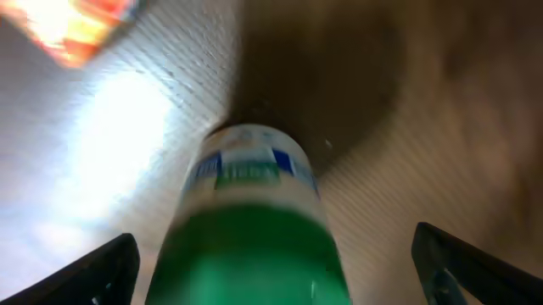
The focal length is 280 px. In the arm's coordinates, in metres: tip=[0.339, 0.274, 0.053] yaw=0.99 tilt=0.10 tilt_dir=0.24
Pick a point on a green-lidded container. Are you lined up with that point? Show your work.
Green-lidded container: pixel (249, 251)
Going straight down, the gripper lands at: (260, 159)
Gap right in the picture ≈ -0.006 m
Gap up in the picture ≈ 0.020 m, ignoring height (the point only appears below the landing spot because of the viewpoint)
Picture right, in the arm's axes = (cos(yaw), sin(yaw)) = (cos(0.99), sin(0.99)) = (0.549, 0.836)
Picture up, in the arm's axes = (-sin(yaw), cos(yaw)) = (-0.836, 0.549)
Move = gap right × picture right + gap up × picture up = -0.006 × (0.549, 0.836) + 0.020 × (-0.836, 0.549) = (-0.020, 0.006) m
Target = tip + move = (0.339, 0.274) + (-0.020, 0.006) = (0.319, 0.280) m
Distance to move = √((-0.020)² + 0.006²) = 0.021 m
Lined up (within 0.02 m)? 0.021 ≥ 0.02, so no
